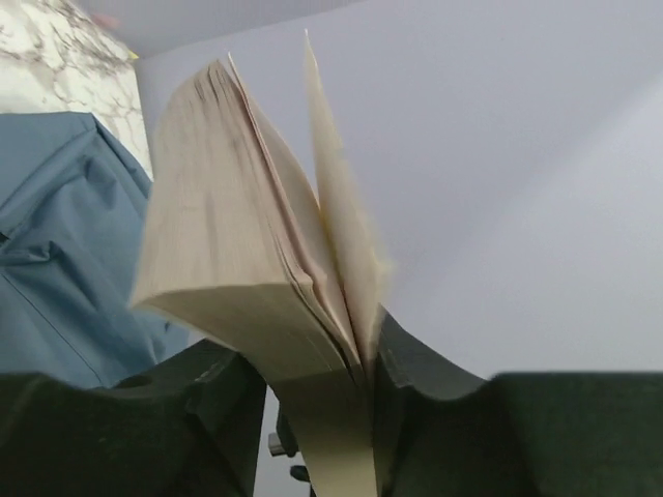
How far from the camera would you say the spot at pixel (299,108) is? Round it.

70 cm.

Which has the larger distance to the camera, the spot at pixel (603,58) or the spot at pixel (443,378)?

The spot at pixel (603,58).

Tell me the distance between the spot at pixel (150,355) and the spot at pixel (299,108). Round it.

47 cm.

